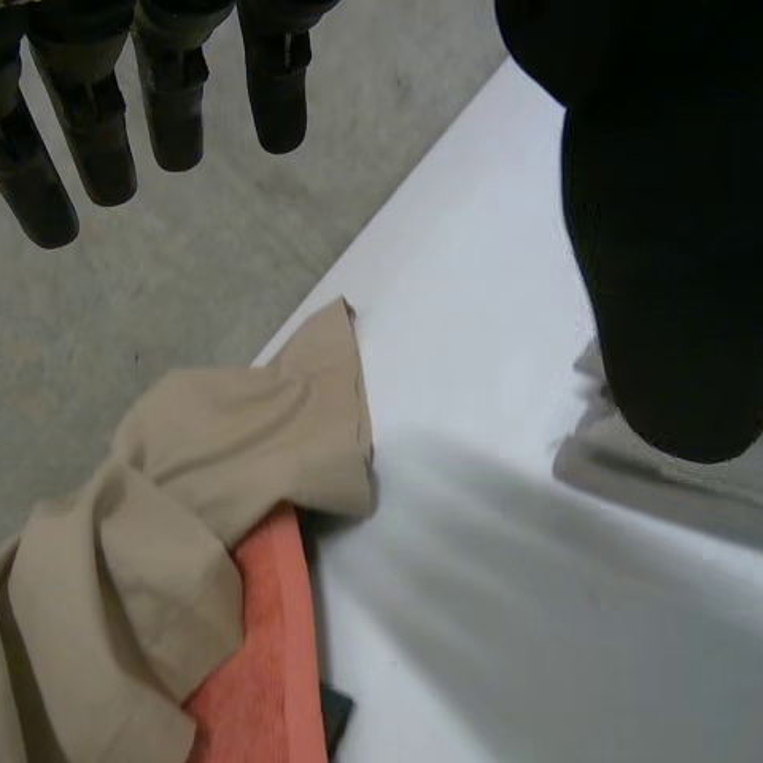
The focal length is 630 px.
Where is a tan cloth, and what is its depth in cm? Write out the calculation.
Position in the image: (186, 539)
Edge pixels: (60, 501), (242, 637)
Span in the image = sqrt((242 - 60)^2 + (637 - 501)^2) = 227 px
True span ≈ 11.3 cm
Distance from the camera = focal length * true span / span in the image = 630 * 11.3 / 227 = 31.4 cm
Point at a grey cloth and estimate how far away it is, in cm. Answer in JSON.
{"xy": [677, 476], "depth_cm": 22.6}
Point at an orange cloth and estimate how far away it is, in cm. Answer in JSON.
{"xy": [263, 636], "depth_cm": 29.1}
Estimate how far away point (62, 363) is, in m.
0.64
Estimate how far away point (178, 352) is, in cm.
67.5
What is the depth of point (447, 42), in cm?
70.9
